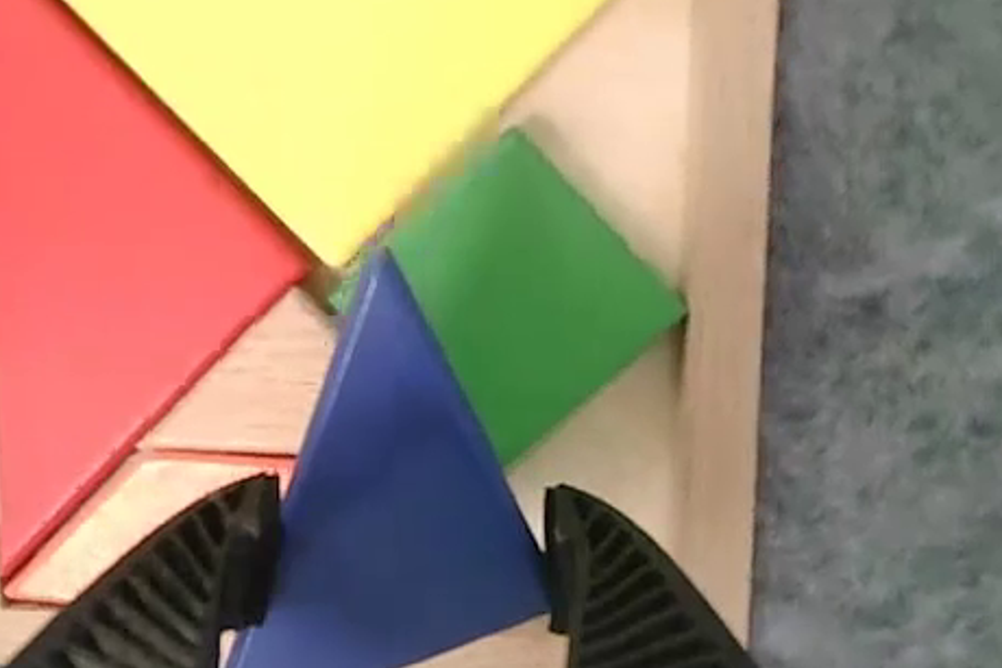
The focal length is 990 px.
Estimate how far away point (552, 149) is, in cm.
13.9
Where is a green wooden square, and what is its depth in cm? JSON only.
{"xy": [534, 297], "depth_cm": 13.5}
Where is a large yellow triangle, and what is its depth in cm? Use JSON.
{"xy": [340, 27], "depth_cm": 13.5}
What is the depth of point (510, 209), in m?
0.134
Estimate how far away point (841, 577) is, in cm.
14.4
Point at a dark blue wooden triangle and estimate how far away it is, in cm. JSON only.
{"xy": [390, 527], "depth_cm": 11.4}
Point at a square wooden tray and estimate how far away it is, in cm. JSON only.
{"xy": [739, 266], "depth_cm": 13.3}
